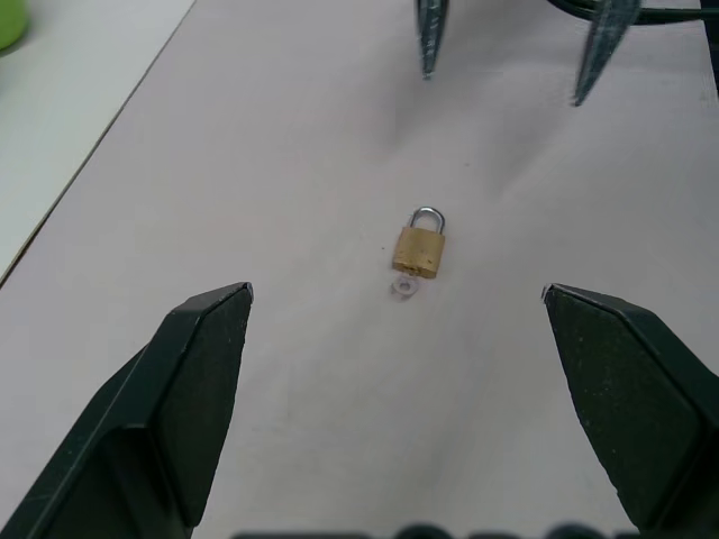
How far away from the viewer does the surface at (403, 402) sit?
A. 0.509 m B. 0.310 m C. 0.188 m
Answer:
C. 0.188 m
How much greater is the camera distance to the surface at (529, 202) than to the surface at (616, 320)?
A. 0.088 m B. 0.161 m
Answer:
B. 0.161 m
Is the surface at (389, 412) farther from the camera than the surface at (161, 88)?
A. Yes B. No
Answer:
B. No
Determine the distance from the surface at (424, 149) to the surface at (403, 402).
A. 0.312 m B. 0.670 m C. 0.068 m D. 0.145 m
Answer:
D. 0.145 m
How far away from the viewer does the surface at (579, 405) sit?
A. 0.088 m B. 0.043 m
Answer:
A. 0.088 m
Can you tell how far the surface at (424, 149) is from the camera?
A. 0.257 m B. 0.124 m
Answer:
A. 0.257 m
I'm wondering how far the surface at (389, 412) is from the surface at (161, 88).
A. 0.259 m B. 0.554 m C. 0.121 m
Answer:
A. 0.259 m
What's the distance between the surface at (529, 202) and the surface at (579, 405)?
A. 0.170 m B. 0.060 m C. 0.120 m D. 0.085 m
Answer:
A. 0.170 m
